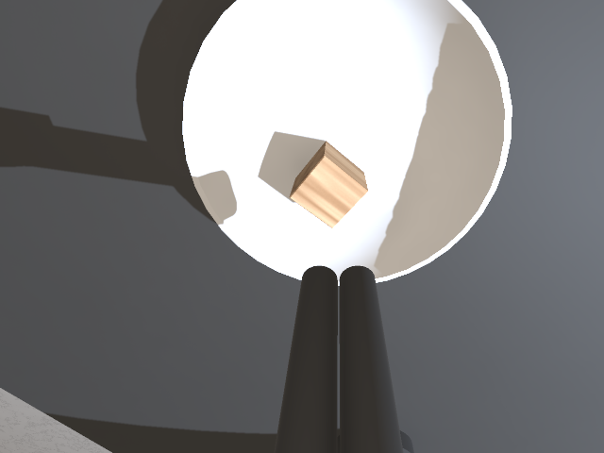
the bowl at 360,99 depth (from camera)	16 centimetres
measured depth of the block at 329,185	16 centimetres
depth difference (the spot at pixel 120,248 farther than the spot at pixel 447,138)	8 centimetres
